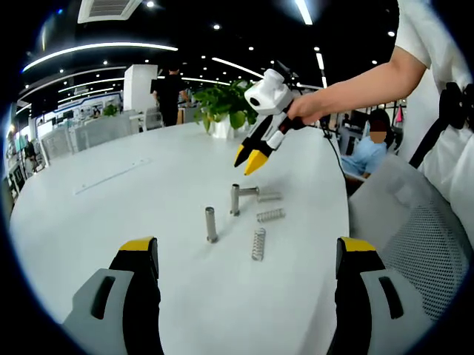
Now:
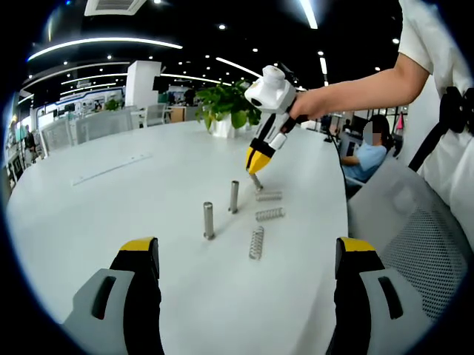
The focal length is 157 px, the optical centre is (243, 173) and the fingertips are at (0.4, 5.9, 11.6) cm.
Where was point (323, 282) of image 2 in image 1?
[325, 282]
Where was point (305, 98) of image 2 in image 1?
[302, 100]
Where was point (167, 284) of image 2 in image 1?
[170, 289]
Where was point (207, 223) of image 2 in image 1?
[210, 227]
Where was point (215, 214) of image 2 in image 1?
[217, 217]
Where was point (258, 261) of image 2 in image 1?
[260, 263]
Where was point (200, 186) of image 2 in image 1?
[200, 187]
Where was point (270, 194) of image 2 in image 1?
[271, 194]
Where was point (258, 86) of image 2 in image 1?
[256, 88]
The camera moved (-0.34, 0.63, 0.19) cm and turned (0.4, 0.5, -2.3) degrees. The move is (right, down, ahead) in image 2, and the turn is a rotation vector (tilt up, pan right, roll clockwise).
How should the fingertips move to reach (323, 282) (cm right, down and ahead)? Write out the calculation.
Same point in image 1: (325, 282)
Lens distortion: too large to triangulate
Depth: about 14.3 cm
Right of the camera: about 10.1 cm
Down from the camera: about 13.8 cm
Offset = (right, down, depth) - fingertips = (10.1, 13.8, 14.3) - (0.4, 5.9, 11.6) = (9.7, 7.9, 2.7) cm
If I closed now, would that point be between the fingertips? no
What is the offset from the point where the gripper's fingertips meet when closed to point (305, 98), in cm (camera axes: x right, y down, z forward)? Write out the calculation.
Same point in image 1: (302, 100)
Lens distortion: too large to triangulate
Depth: about 24.4 cm
Right of the camera: about 11.2 cm
Down from the camera: about -13.5 cm
Offset = (right, down, depth) - fingertips = (11.2, -13.5, 24.4) - (0.4, 5.9, 11.6) = (10.8, -19.4, 12.8) cm
If I closed now, would that point be between the fingertips? no
